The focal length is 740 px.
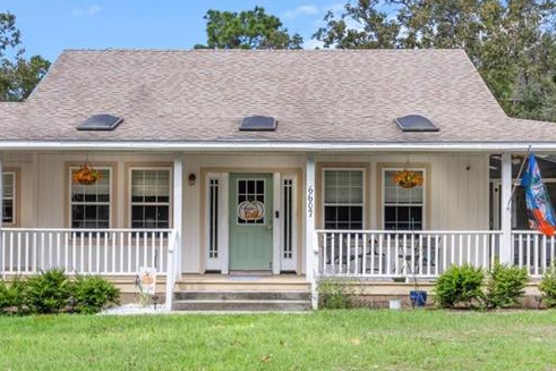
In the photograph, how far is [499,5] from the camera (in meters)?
30.7

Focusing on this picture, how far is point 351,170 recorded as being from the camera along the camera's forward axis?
14.5 m

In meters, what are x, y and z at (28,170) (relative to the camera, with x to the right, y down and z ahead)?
(-4.82, -0.28, 14.25)

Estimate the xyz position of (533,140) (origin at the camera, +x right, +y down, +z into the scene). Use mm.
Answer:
(4254, -746, 12614)

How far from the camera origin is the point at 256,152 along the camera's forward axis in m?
13.9

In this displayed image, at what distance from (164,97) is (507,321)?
27.5 feet

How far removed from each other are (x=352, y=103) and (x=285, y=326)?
21.2ft

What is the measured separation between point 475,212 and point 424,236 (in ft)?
5.27

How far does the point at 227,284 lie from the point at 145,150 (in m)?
2.76

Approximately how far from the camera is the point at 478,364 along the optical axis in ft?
24.7

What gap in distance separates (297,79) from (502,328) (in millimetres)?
8169

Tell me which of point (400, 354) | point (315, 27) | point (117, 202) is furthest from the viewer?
point (315, 27)

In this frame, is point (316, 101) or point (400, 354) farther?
point (316, 101)

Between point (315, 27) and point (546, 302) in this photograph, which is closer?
point (546, 302)

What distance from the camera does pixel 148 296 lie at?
493 inches

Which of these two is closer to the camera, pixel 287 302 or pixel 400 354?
pixel 400 354

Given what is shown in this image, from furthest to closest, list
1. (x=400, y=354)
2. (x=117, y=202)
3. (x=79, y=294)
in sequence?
1. (x=117, y=202)
2. (x=79, y=294)
3. (x=400, y=354)

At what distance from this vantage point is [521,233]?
1297 cm

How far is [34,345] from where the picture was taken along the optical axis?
28.3 feet

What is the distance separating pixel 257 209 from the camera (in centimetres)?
1464

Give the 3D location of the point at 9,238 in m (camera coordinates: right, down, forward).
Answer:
(-4.86, 0.96, 13.27)

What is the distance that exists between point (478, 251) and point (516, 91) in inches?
689

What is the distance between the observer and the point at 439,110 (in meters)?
14.9
